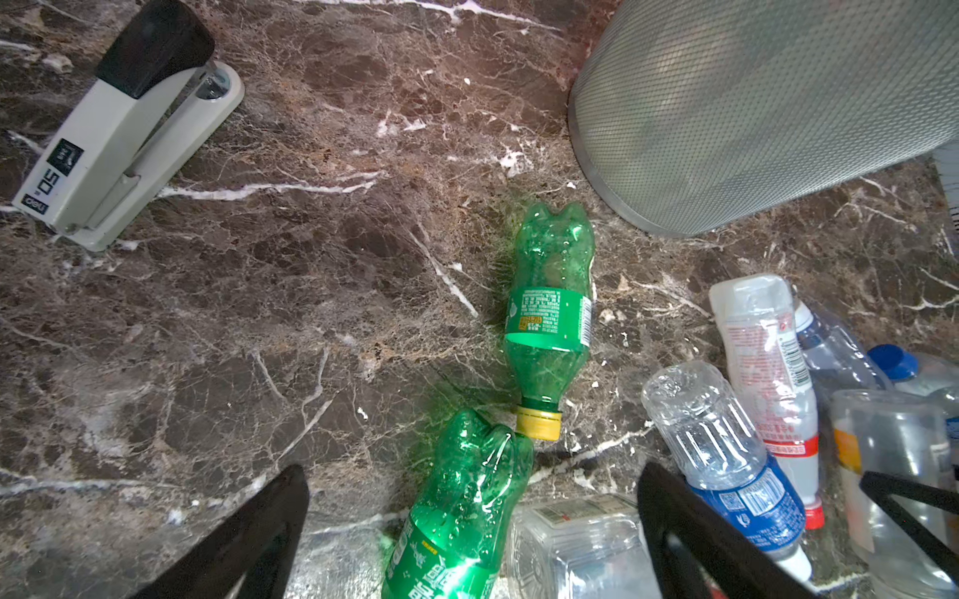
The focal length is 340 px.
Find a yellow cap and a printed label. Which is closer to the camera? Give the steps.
Yellow cap: at (537, 423), depth: about 22.5 cm
Printed label: at (427, 572), depth: about 18.0 cm
Depths: 18.0 < 22.5
Answer: printed label
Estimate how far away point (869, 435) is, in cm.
30.3
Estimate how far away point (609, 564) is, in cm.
20.1
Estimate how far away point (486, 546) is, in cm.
18.8
